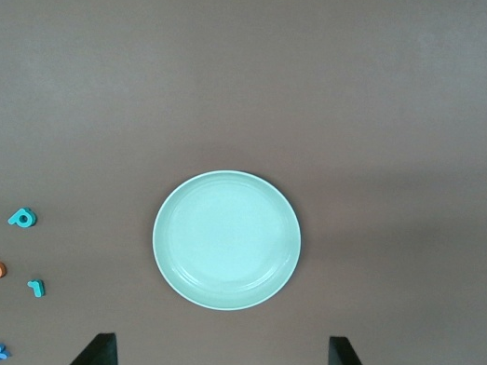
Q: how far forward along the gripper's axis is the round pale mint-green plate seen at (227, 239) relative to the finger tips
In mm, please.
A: 339 mm
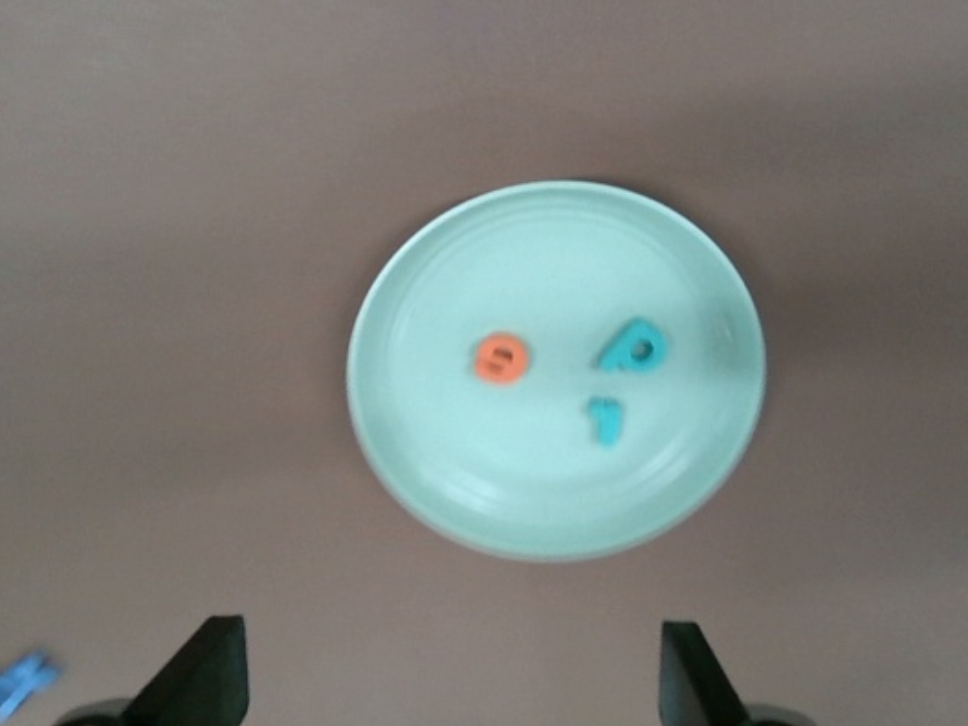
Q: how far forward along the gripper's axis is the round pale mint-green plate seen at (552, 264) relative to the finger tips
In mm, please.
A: 184 mm
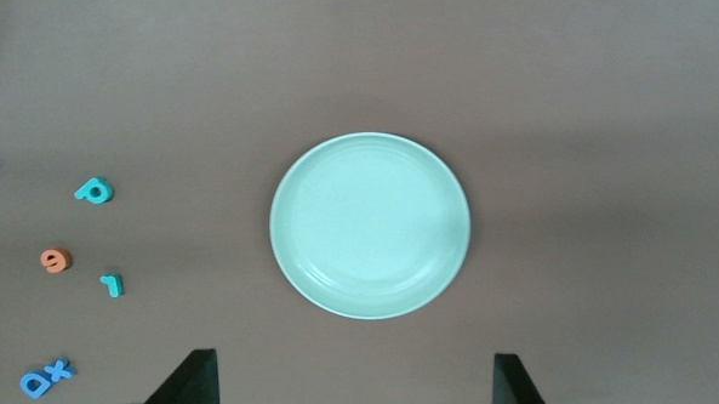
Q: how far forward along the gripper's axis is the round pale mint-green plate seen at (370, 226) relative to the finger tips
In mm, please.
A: 324 mm
